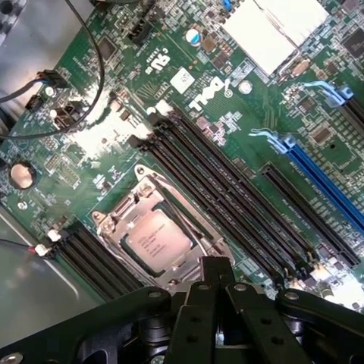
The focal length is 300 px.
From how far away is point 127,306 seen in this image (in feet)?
0.318

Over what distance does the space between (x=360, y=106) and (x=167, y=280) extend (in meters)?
0.182

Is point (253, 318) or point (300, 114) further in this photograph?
point (300, 114)

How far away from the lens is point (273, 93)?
18.8 cm

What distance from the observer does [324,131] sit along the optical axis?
186 millimetres

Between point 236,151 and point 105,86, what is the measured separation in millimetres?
103

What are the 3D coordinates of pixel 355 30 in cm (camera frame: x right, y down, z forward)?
(10.0, -8.8, 16.8)

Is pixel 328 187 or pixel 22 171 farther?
pixel 22 171

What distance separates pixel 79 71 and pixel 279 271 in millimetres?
205

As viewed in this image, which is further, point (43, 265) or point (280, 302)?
point (43, 265)

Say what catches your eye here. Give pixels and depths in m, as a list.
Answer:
- cpu (156,240): 0.228 m
- green motherboard (200,91): 0.199 m

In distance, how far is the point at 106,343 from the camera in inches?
3.43

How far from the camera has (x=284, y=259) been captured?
212 mm

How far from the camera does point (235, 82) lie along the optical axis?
192mm

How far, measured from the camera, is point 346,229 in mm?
198

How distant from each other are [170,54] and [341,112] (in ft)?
0.375

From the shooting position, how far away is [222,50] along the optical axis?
0.618 ft

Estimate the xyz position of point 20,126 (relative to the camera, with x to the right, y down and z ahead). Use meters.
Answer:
(-0.129, -0.044, 0.241)
